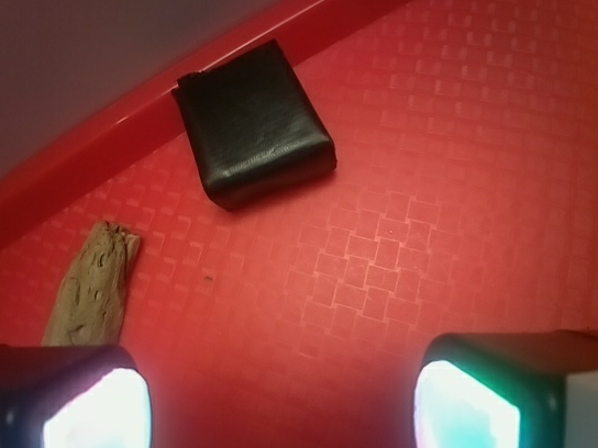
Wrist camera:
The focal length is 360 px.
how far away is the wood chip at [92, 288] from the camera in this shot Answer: 121 millimetres
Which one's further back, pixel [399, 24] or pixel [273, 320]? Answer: pixel [399, 24]
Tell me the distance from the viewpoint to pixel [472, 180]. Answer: 121 millimetres
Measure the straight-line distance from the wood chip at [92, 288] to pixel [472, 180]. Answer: 134 millimetres
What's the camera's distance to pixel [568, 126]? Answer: 121 millimetres
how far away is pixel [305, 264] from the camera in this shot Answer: 121 millimetres
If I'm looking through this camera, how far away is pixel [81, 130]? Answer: 134 millimetres
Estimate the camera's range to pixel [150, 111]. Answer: 133 millimetres
